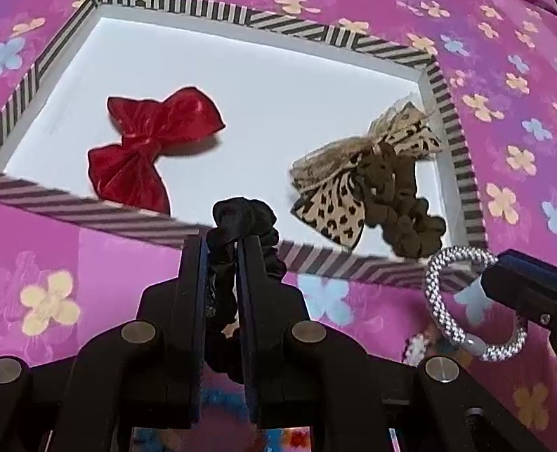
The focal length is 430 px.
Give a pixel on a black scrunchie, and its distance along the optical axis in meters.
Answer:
(244,219), 0.125 meters

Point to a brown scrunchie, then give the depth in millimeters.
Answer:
[371,180], 277 millimeters

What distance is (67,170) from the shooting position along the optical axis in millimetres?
261

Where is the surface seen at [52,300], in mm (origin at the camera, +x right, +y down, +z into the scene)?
(-124, 46, 218)

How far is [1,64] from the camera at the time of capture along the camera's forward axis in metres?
0.289

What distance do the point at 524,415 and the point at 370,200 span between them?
0.624 feet

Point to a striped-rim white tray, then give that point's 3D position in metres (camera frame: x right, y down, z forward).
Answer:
(54, 54), at (-0.171, -0.128, 0.280)

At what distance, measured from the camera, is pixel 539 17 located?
630mm

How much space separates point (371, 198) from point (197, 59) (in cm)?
19.1

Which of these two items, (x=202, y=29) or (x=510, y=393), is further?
(x=202, y=29)

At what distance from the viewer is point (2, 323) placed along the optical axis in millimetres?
202

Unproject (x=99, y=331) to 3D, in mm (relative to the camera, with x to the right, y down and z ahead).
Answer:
(-94, 61, 217)

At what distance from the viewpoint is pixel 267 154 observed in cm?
30.7

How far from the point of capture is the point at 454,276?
0.839ft

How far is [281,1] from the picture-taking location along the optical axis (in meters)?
0.436

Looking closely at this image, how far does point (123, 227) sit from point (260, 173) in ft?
0.341

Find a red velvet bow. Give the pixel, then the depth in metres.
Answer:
[156,138], 0.268 metres

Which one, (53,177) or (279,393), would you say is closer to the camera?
(279,393)

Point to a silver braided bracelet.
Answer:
(462, 307)

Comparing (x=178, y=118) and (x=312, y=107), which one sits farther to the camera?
(x=312, y=107)

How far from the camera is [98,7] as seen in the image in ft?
1.110

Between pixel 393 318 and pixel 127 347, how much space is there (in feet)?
0.713
